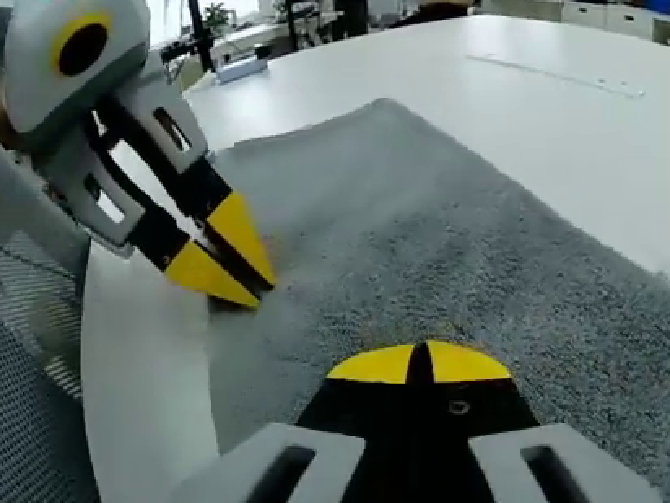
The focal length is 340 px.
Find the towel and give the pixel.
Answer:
[521, 267]

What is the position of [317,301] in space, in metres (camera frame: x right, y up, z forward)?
(-0.008, -0.024, 0.161)

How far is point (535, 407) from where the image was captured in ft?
0.301

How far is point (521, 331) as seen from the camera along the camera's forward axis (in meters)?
0.114

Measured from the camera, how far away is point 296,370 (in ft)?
0.452

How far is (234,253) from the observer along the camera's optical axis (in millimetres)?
162

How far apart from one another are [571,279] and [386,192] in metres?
0.120

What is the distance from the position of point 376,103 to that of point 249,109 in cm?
20.8

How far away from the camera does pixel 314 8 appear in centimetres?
187.3

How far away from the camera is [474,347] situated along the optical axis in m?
0.118

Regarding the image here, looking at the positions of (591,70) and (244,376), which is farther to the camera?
(591,70)

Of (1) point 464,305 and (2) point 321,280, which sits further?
(2) point 321,280

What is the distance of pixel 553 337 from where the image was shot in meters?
0.106

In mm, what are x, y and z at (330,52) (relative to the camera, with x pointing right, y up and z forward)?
(-25, 425, 660)

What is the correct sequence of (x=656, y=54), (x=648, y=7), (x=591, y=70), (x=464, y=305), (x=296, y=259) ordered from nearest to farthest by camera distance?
(x=464, y=305), (x=296, y=259), (x=591, y=70), (x=656, y=54), (x=648, y=7)

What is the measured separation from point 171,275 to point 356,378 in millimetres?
97

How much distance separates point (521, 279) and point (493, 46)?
0.577 m

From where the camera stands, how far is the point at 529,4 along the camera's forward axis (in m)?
2.007
